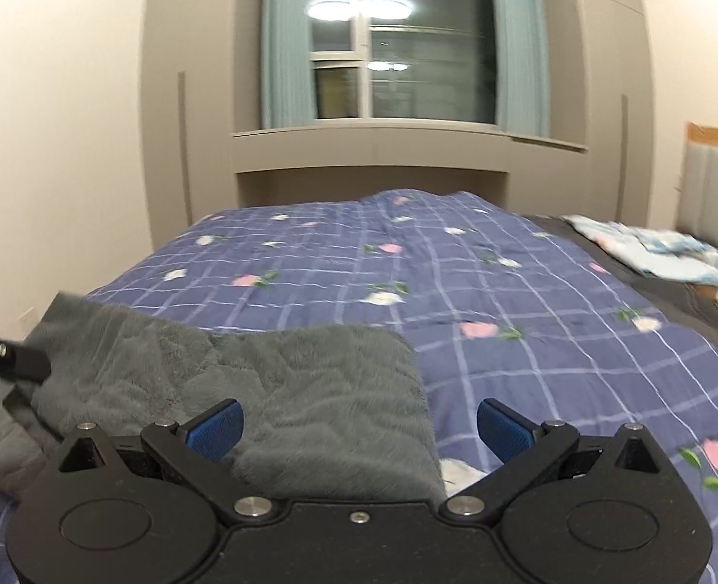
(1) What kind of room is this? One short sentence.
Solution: It is a bedroom.
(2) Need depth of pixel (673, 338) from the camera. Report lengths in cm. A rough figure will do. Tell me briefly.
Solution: The depth is 32cm.
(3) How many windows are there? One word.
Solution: One
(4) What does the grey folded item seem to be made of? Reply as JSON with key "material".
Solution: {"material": "plush fabric"}
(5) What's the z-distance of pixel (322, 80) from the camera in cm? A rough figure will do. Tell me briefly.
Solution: 205cm.
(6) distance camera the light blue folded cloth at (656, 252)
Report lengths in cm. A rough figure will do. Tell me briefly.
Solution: About 79cm.
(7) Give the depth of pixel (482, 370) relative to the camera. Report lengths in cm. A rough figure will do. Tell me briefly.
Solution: Roughly 29cm from the viewpoint.
